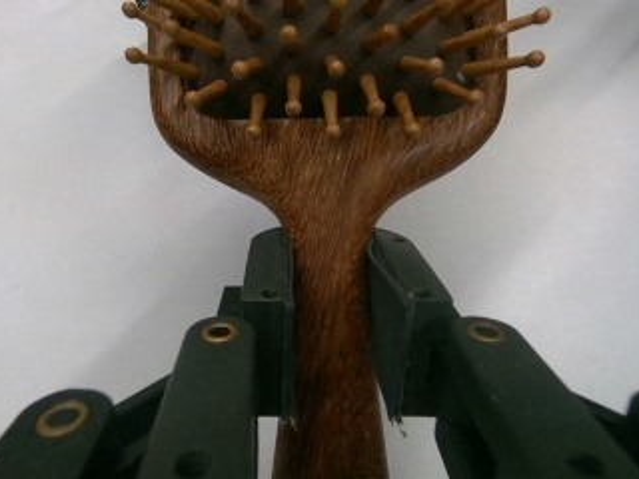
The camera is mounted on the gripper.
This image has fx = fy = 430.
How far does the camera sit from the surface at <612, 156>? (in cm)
20.2 cm
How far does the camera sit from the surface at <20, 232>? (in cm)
18.7 cm
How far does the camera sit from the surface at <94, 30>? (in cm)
27.4 cm
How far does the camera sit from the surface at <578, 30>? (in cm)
25.2 cm
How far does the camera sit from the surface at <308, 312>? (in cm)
8.5 cm
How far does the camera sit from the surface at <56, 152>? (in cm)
21.4 cm
